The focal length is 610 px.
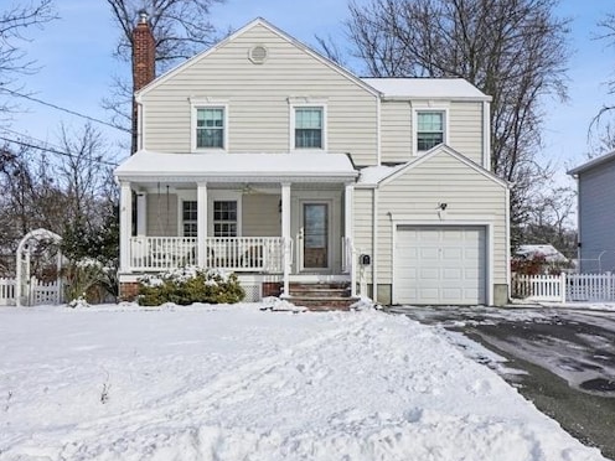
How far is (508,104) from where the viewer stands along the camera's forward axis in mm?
27388

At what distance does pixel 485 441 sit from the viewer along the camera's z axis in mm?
4071

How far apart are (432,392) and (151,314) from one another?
768 centimetres

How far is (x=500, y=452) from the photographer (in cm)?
398

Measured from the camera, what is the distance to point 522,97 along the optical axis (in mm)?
27323

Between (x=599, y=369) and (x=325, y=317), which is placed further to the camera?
(x=325, y=317)

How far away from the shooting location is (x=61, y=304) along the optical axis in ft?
54.5

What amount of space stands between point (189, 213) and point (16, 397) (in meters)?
12.3

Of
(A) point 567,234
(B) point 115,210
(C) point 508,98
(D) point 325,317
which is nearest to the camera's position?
(D) point 325,317

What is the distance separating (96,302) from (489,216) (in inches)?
426

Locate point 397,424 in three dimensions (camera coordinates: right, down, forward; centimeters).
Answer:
(66, 142, 441)

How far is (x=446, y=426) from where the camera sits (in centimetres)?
425

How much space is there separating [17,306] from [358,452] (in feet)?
46.8

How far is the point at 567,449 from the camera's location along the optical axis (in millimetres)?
4058

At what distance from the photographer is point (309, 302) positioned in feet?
45.0

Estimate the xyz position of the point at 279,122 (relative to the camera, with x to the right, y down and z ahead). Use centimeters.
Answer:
(-79, -307, 1732)

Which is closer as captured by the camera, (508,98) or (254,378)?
(254,378)

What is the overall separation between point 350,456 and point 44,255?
1797 centimetres

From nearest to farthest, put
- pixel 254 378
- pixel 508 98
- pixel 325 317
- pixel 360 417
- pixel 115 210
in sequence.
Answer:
pixel 360 417
pixel 254 378
pixel 325 317
pixel 115 210
pixel 508 98

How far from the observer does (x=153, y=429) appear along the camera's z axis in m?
4.43

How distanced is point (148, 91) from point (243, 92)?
2.71 meters

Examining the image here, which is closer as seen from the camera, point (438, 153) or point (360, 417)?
point (360, 417)

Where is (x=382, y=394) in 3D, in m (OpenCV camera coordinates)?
(0.67, 1.46, 5.38)
